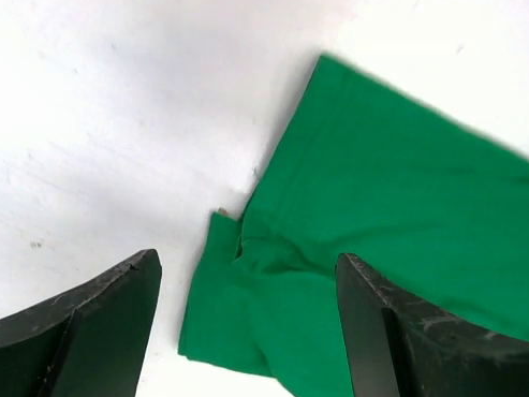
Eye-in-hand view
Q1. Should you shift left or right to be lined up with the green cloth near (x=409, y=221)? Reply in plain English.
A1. The green cloth near (x=409, y=221) is positioned to the gripper's right.

